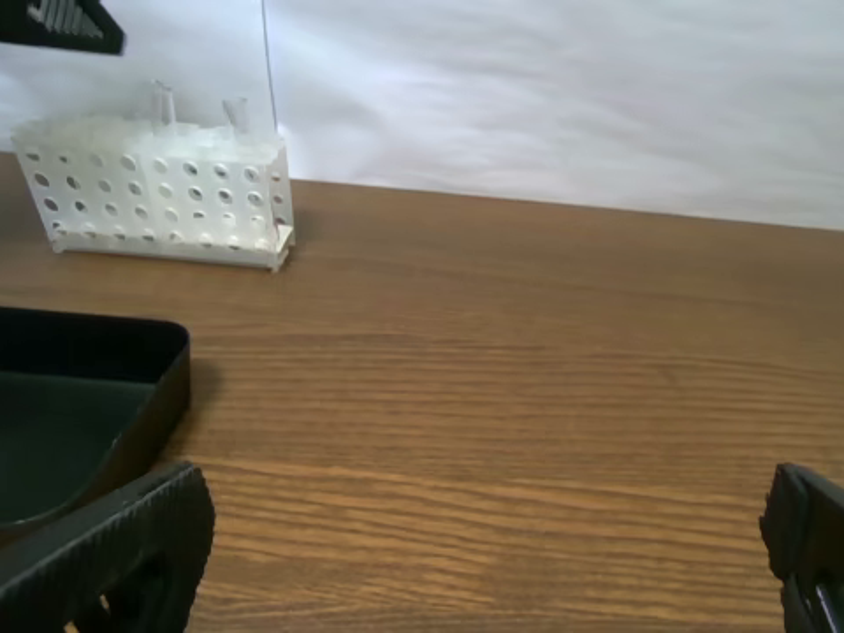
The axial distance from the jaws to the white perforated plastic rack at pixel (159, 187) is 0.343 metres.
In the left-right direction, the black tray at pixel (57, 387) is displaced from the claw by 0.253 metres left.
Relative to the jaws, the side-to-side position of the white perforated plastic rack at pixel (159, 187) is 0.249 metres left.
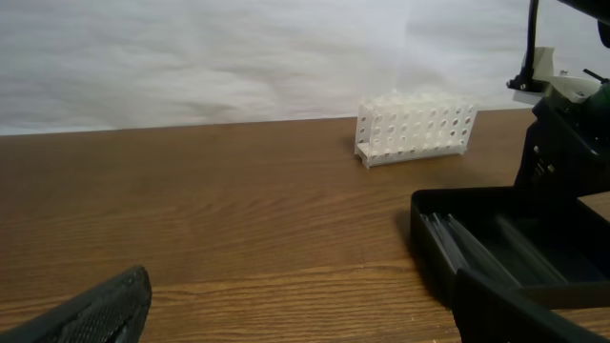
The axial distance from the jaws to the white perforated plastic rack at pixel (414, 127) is 0.384 metres.
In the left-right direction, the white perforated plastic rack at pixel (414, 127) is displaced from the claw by 0.149 metres right.
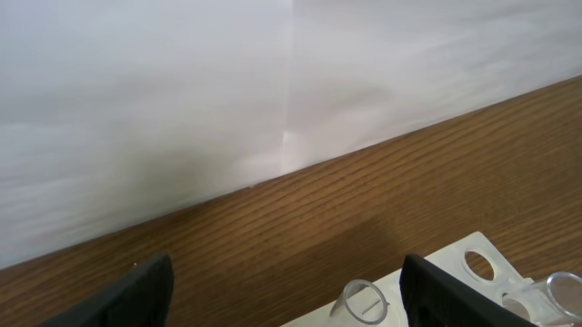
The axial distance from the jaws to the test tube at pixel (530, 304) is 0.029 metres.
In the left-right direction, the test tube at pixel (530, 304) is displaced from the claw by 0.112 metres right.
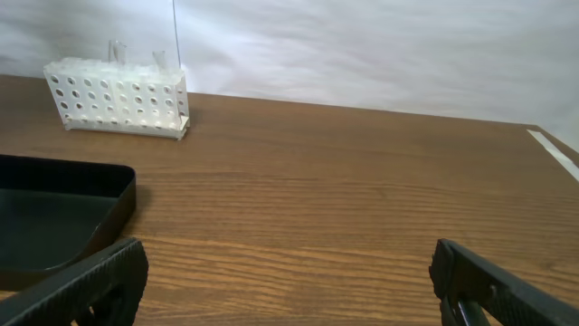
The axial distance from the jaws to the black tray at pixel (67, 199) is 0.196 metres.
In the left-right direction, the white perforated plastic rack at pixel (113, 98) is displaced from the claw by 0.259 metres left.
